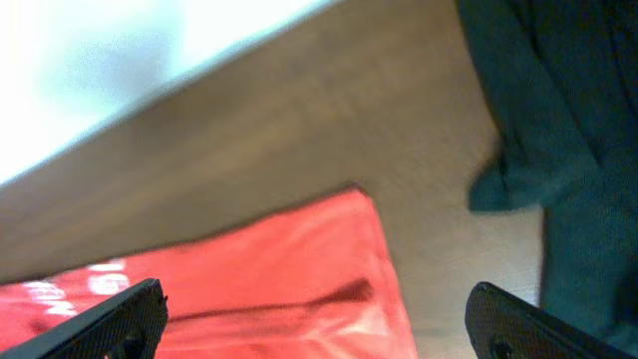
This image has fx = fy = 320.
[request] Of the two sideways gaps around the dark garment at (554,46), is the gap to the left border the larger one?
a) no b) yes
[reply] b) yes
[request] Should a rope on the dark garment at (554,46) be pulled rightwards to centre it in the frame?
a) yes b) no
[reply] b) no
